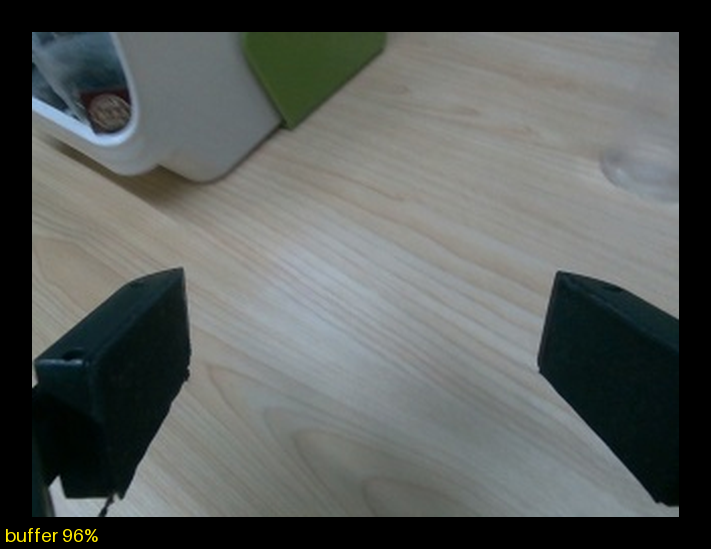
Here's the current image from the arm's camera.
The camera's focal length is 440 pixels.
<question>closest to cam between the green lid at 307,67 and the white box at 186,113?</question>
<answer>The white box</answer>
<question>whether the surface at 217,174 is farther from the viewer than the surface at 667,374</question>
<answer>Yep</answer>
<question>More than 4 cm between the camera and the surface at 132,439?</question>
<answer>Yep</answer>
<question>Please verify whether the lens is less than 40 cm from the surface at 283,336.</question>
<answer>Yep</answer>
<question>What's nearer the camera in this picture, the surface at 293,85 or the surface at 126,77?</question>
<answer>The surface at 126,77</answer>
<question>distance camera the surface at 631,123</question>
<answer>Roughly 23.6 cm</answer>
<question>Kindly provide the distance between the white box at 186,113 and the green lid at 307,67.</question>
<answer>Roughly 9.0 cm</answer>
